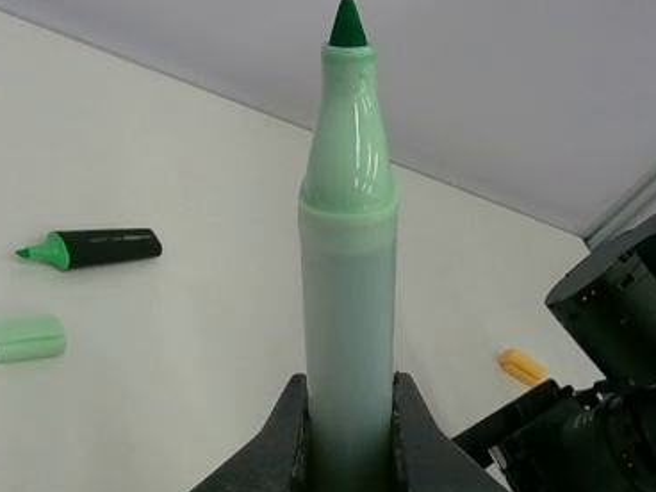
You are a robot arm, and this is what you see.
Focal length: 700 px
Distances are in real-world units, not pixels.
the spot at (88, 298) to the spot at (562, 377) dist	472 millimetres
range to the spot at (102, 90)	611 millimetres
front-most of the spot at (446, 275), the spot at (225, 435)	the spot at (225, 435)
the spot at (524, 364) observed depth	642 millimetres
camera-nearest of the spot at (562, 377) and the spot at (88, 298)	the spot at (88, 298)
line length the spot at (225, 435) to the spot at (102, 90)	336 millimetres
